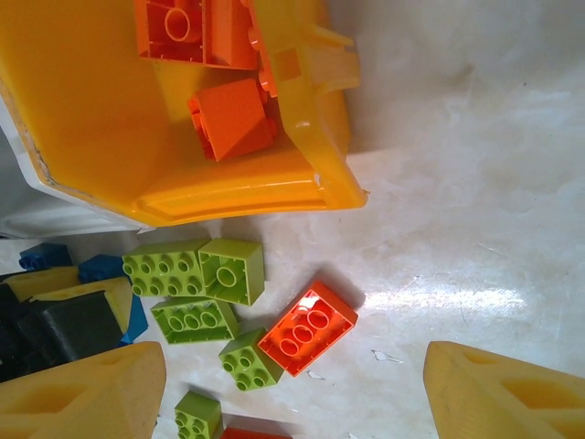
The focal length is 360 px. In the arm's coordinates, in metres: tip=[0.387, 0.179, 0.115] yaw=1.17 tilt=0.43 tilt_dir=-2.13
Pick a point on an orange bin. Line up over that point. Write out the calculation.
Orange bin: at (136, 156)
Spot straight below the gripper: (378, 221)
Offset right in the picture ≈ -0.114 m
Offset up in the picture ≈ 0.032 m
Picture right, in the arm's axes = (cos(yaw), sin(yaw)) = (cos(1.17), sin(1.17)) = (0.390, 0.921)
Picture up, in the arm's axes = (-sin(yaw), cos(yaw)) = (-0.921, 0.390)
Move = offset right × picture right + offset up × picture up = -0.114 × (0.390, 0.921) + 0.032 × (-0.921, 0.390) = (-0.074, -0.093) m
Target = tip + move = (0.387, 0.179) + (-0.074, -0.093) = (0.313, 0.086) m
Length of the move = √((-0.074)² + (-0.093)²) = 0.119 m
Lined up to begin with (within 0.02 m)? 0.119 ≥ 0.02, so no
